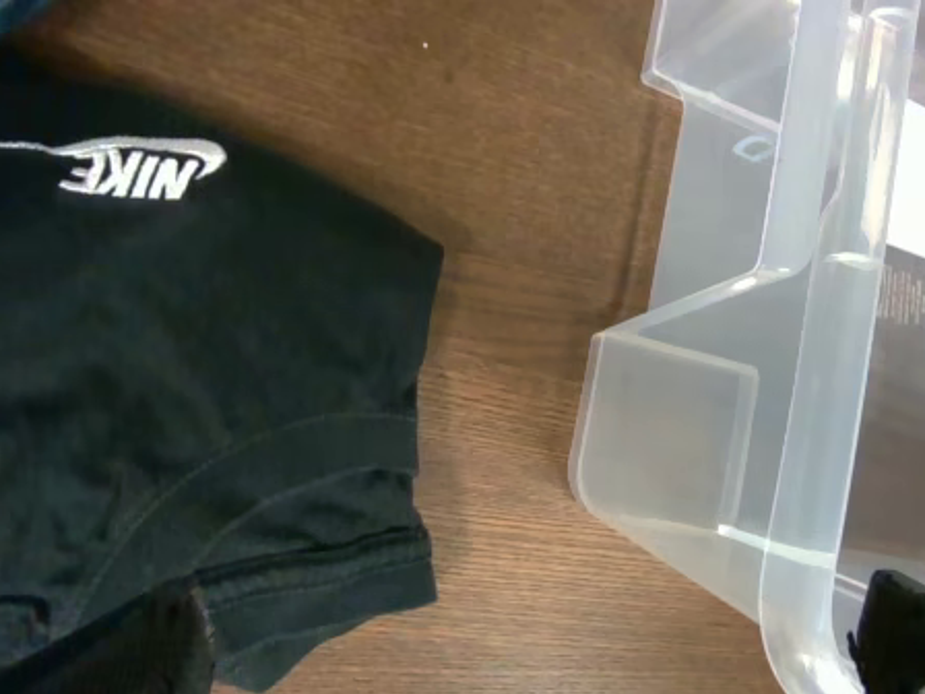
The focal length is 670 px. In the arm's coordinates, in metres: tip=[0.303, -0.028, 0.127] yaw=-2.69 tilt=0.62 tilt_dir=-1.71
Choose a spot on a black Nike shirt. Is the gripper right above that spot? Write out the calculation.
Black Nike shirt: at (106, 393)
Where the gripper would land: (395, 500)
Offset right in the image ≈ -0.074 m
Offset up in the image ≈ 0.031 m
Image right, in the arm's axes = (cos(yaw), sin(yaw)) = (cos(-2.69), sin(-2.69)) = (-0.900, -0.436)
Image up, in the arm's axes = (-sin(yaw), cos(yaw)) = (0.436, -0.900)
Move = offset right * image right + offset up * image up = -0.074 * (-0.900, -0.436) + 0.031 * (0.436, -0.900) = (0.080, 0.004) m
New position = tip + move = (0.303, -0.028) + (0.080, 0.004) = (0.383, -0.024) m
Length of the move = sqrt(0.080^2 + 0.004^2) = 0.080 m
Lined up (within 0.02 m)? 0.080 >= 0.02, so no
